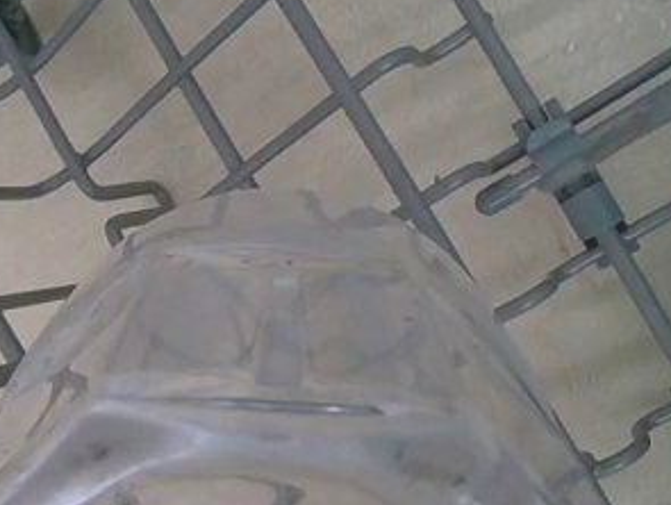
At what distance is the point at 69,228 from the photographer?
0.278 metres

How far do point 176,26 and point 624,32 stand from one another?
0.122 meters

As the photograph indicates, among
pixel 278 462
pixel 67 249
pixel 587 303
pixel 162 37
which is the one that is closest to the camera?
pixel 278 462

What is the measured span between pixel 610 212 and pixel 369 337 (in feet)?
0.438

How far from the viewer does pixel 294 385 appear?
69mm

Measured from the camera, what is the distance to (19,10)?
0.257 metres

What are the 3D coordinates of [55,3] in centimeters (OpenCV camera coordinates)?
(-8.7, -7.6, 27.6)

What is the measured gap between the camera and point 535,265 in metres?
0.241

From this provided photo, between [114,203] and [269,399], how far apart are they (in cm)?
21.9

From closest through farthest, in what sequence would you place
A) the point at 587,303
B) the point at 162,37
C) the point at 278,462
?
1. the point at 278,462
2. the point at 587,303
3. the point at 162,37

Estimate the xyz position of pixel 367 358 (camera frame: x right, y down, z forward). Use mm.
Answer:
(3, 9, 75)

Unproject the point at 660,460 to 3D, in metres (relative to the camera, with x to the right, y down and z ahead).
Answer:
(0.085, 0.055, 0.236)

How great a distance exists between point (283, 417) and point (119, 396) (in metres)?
0.013

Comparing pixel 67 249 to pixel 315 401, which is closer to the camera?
pixel 315 401

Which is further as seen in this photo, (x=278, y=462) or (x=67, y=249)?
(x=67, y=249)

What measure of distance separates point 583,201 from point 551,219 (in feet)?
0.128

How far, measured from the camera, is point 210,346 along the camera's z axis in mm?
76

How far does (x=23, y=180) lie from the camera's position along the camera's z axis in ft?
0.926

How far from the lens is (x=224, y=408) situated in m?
0.065

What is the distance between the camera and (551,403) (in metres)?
0.242

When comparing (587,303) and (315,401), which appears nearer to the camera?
(315,401)

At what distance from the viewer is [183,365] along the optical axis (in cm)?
7.2

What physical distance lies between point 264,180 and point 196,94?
0.032 m
